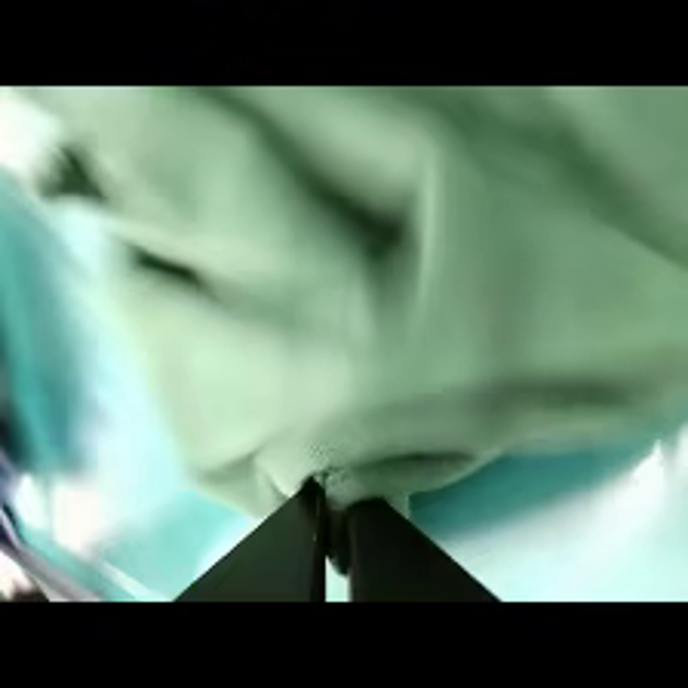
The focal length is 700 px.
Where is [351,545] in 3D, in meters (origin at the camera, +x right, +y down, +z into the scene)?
(0.012, 0.037, 0.161)

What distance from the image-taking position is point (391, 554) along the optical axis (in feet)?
0.47

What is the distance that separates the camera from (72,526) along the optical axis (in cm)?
55.0

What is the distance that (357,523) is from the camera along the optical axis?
0.16 meters

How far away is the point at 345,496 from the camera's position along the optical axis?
7.10 inches

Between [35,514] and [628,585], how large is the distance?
18.81 inches

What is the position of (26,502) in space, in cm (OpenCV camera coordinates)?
(-22.8, 10.1, 59.1)

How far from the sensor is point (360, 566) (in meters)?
0.15

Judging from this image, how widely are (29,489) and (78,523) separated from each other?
6.8 centimetres

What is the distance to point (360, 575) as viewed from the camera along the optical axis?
0.14 m

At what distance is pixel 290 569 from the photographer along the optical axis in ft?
0.46

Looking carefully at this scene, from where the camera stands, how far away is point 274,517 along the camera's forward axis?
16.6 centimetres

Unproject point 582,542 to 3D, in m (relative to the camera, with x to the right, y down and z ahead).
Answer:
(0.104, 0.059, 0.260)

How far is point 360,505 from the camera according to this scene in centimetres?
17.3
